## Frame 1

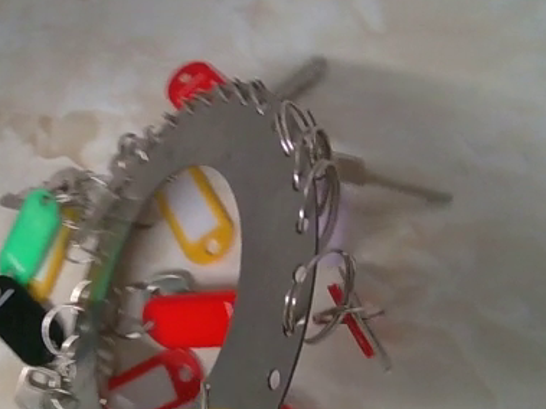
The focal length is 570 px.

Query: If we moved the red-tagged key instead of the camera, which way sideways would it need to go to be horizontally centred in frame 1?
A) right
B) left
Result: A)
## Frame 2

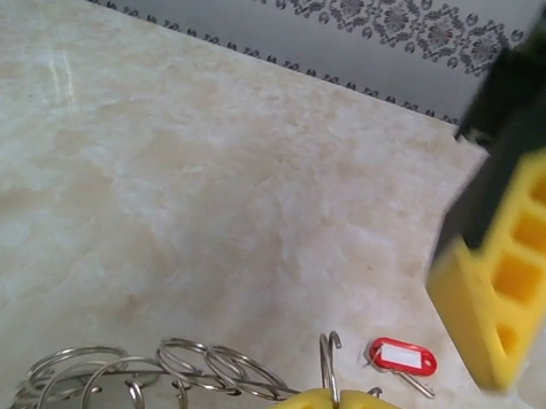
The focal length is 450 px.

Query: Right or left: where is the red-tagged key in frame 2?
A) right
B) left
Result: A)
